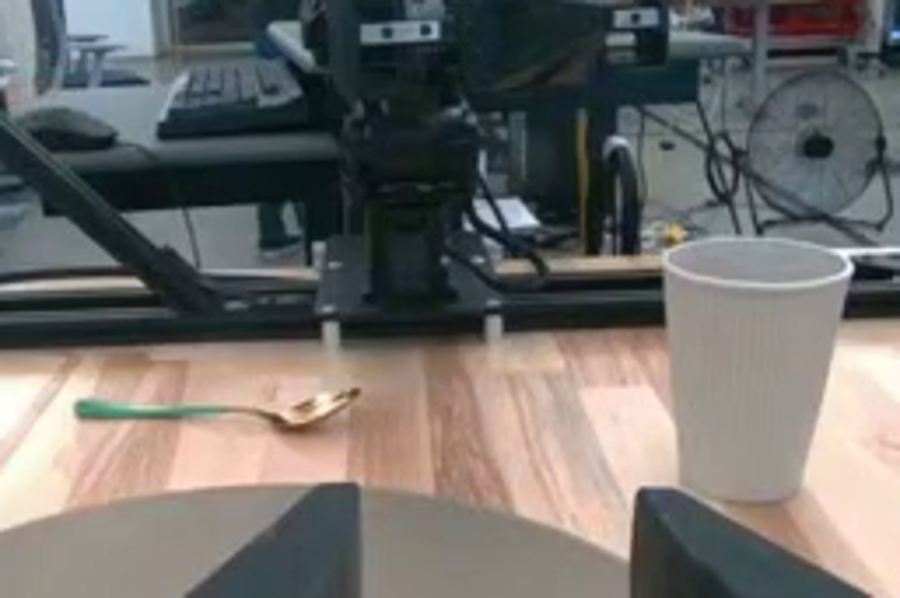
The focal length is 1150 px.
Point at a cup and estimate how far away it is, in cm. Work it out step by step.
Position in the image: (758, 368)
Endpoints: (758, 239), (758, 501)
Size in the image = 501 - 239 = 262 px
Actual size ~ 12.2 cm
Distance from the camera = focal length * actual size / size in the image = 1150 * 12.2 / 262 = 53.5 cm
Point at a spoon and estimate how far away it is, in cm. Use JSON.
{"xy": [215, 410], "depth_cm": 64.9}
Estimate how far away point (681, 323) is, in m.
0.508
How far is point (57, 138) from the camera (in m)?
1.116
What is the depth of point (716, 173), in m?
4.409
